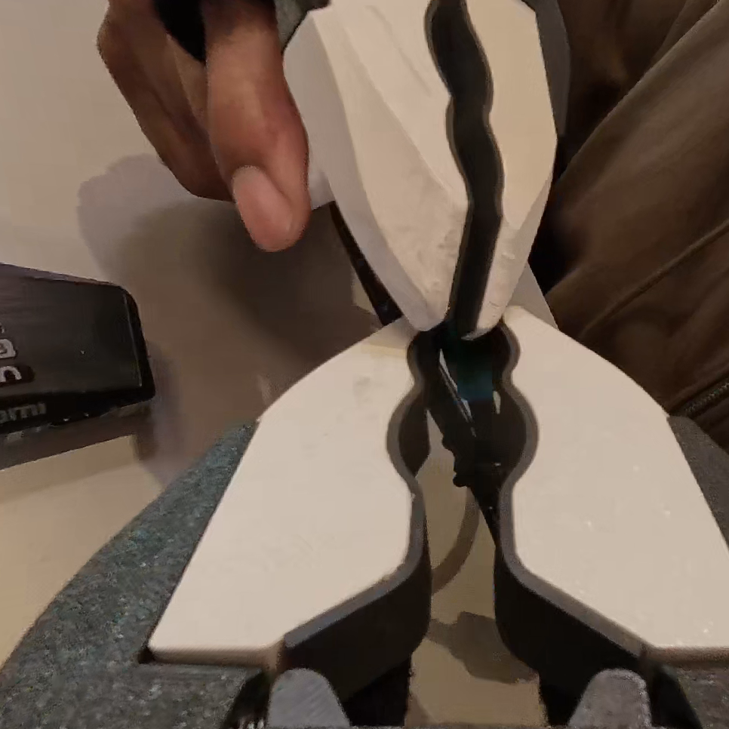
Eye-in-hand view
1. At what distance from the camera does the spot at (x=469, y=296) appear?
114 mm
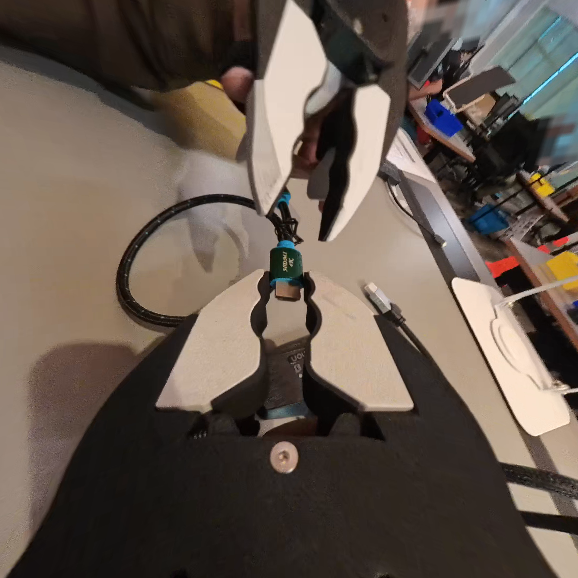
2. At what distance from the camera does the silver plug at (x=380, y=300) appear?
270 mm
